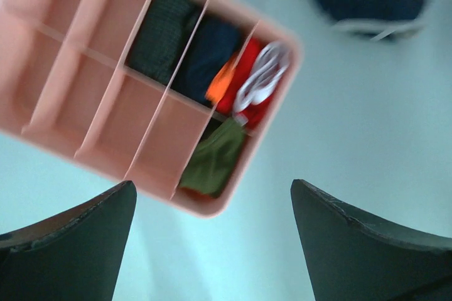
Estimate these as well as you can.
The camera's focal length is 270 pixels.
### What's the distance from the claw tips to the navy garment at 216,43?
roughly 21.4 centimeters

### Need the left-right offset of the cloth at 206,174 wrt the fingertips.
left by 0.9 centimeters

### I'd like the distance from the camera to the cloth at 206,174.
roughly 33.7 centimeters

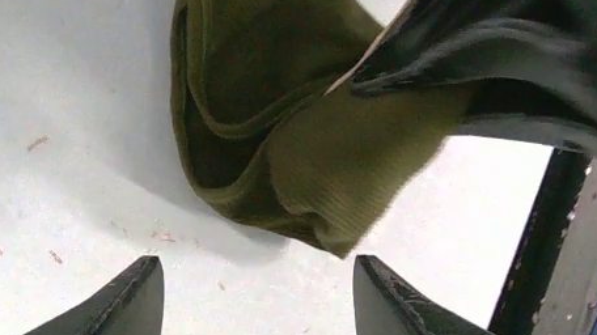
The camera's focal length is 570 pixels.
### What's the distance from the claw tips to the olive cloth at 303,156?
roughly 5.2 centimeters

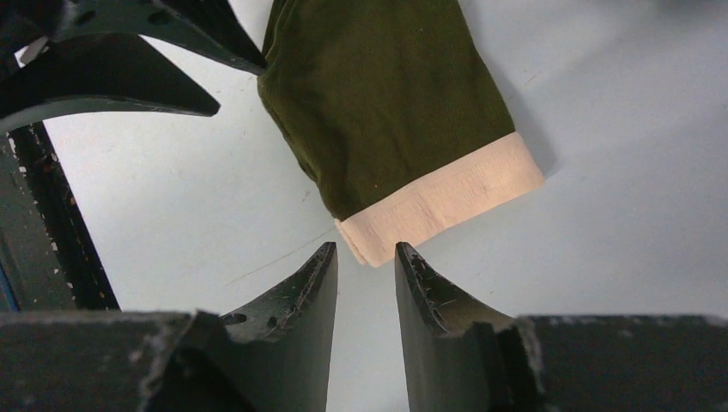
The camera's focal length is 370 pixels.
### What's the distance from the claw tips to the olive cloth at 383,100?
roughly 13.0 centimeters

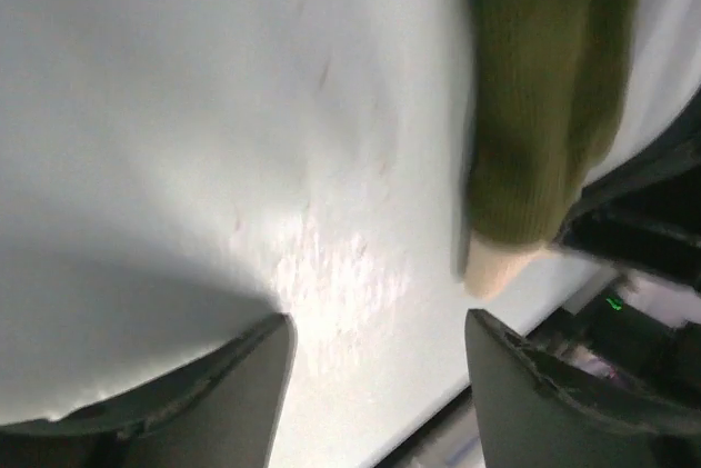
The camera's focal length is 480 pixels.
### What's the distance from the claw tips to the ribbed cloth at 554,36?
roughly 11.2 centimeters

